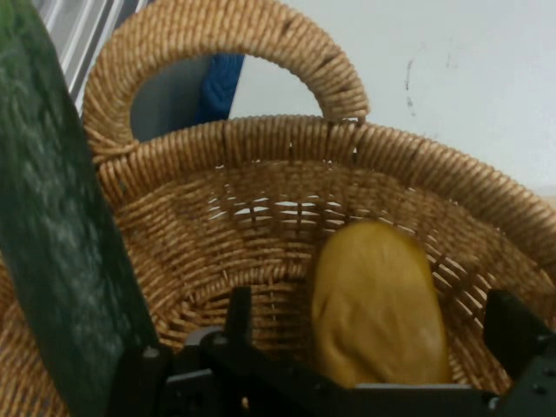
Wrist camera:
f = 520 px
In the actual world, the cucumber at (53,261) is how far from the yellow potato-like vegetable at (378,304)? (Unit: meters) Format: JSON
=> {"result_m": 0.108}
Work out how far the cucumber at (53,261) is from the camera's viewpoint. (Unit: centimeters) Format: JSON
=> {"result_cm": 16.6}
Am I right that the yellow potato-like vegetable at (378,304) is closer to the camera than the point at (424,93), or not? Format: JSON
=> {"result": true}
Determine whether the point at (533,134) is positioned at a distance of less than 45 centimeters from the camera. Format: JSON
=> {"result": true}
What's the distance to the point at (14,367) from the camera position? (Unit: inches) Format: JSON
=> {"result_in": 8.7}
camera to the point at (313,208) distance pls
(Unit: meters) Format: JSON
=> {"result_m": 0.236}
